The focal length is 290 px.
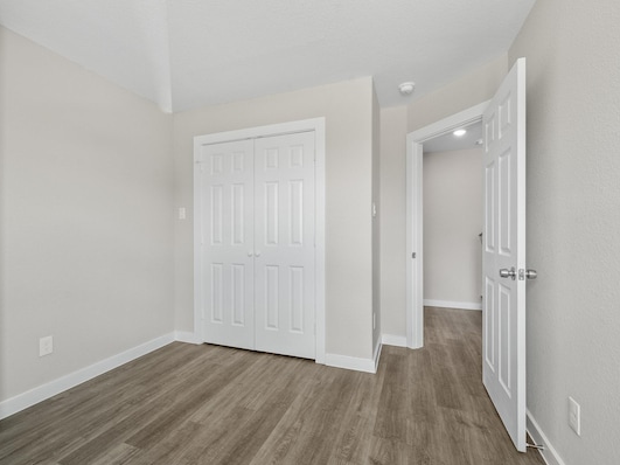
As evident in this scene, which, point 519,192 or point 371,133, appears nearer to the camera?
point 519,192

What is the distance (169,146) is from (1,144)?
1437mm

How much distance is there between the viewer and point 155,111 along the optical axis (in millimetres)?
2865

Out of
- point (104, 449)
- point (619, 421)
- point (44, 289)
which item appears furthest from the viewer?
point (44, 289)

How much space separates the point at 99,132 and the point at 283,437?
2.63m

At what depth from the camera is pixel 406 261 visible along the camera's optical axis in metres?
3.02

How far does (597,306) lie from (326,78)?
2.26 meters

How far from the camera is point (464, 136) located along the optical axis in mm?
4045

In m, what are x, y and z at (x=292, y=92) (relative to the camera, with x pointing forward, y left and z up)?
(2.69, 0.17, 1.29)

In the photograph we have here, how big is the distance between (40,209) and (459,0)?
116 inches

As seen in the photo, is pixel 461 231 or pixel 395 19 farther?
pixel 461 231

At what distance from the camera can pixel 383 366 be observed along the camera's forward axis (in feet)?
8.50

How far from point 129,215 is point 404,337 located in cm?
292

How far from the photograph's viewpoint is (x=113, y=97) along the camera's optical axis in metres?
2.44

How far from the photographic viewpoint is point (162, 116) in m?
2.96

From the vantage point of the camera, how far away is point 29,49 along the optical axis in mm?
1873

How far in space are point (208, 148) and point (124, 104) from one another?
81 centimetres

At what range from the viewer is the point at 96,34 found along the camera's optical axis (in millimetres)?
1852

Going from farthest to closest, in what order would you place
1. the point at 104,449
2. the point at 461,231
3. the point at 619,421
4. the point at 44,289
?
the point at 461,231 → the point at 44,289 → the point at 104,449 → the point at 619,421

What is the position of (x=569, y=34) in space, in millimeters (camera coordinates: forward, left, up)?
(1390, -1169, 898)

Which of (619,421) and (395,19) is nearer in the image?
(619,421)

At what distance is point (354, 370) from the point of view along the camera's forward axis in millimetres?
2482

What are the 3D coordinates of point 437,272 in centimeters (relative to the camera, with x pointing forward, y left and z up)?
(479, -200, -64)
